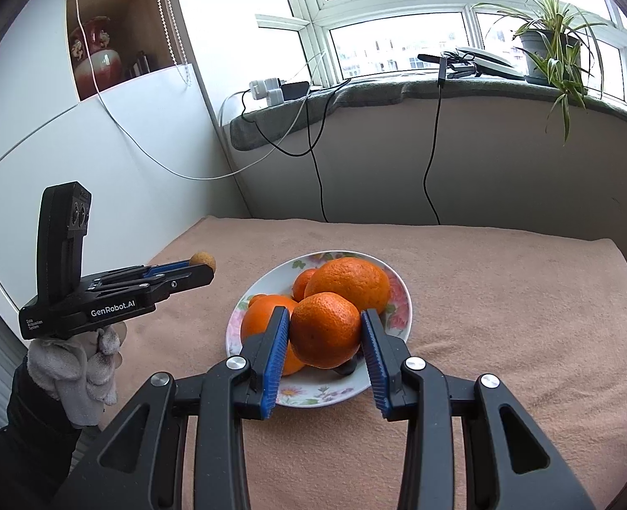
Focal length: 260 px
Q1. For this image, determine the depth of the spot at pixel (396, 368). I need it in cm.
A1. ~7 centimetres

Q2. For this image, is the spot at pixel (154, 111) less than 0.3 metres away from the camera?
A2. no

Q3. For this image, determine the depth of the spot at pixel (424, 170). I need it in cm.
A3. ~40 centimetres

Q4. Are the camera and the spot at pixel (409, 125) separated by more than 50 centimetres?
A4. no

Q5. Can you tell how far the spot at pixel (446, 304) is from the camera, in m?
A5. ~0.23 metres

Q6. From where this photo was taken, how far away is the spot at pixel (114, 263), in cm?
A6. ~40 centimetres

